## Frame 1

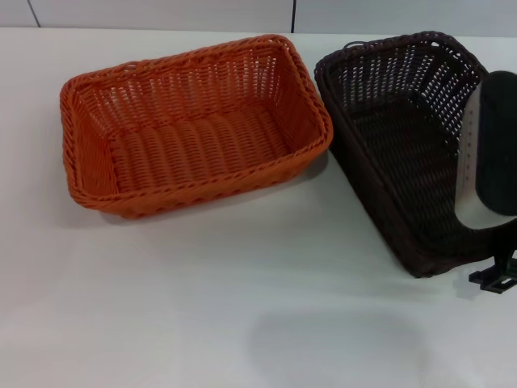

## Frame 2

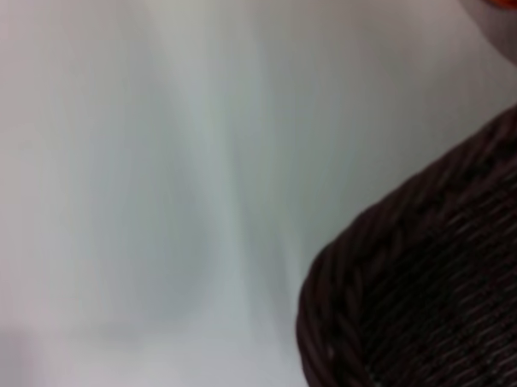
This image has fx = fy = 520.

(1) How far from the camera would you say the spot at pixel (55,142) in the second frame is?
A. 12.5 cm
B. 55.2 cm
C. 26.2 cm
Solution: C. 26.2 cm
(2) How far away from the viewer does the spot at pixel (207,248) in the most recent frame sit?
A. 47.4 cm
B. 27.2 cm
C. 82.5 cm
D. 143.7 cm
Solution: B. 27.2 cm
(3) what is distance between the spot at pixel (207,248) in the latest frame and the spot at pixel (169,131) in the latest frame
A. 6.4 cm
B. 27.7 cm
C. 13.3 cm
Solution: A. 6.4 cm
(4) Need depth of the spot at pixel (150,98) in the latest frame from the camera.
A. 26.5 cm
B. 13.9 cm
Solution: A. 26.5 cm
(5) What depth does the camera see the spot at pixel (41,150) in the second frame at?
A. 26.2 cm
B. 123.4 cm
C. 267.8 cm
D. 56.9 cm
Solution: A. 26.2 cm
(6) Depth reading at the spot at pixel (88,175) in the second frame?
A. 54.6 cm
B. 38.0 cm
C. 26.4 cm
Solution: C. 26.4 cm
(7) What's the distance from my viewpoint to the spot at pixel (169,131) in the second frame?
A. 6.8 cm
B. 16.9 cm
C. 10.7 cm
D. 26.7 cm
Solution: D. 26.7 cm
